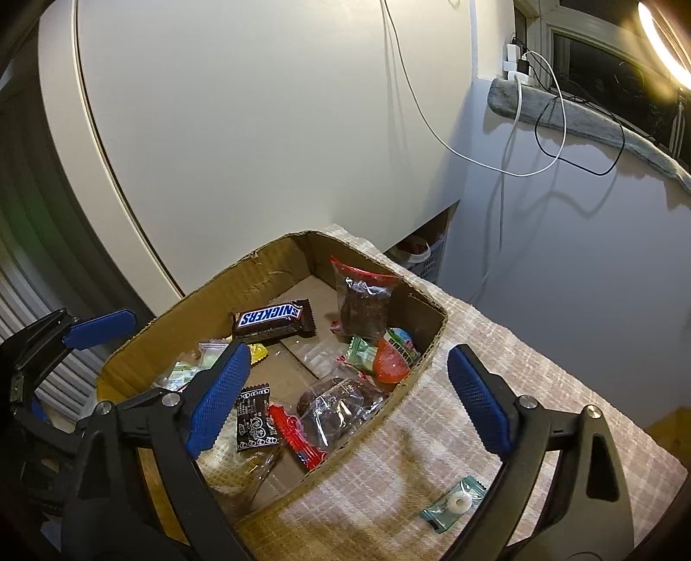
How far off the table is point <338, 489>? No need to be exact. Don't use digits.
zero millimetres
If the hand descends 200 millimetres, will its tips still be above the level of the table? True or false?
false
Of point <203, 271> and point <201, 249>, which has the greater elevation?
point <201, 249>
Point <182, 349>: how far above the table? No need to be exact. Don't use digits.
twenty-five millimetres
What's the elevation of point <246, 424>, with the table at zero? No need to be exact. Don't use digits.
forty-six millimetres
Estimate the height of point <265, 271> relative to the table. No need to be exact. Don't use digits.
thirty-eight millimetres
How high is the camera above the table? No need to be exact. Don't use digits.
two hundred six millimetres
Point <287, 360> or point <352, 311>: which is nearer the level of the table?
point <287, 360>
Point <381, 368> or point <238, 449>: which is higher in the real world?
point <238, 449>
